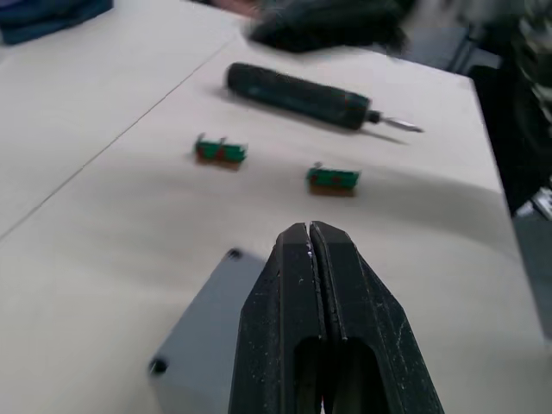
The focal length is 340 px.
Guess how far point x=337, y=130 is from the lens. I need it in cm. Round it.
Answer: Approximately 40 cm.
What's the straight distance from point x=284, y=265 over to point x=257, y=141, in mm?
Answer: About 304 mm, straight-line.
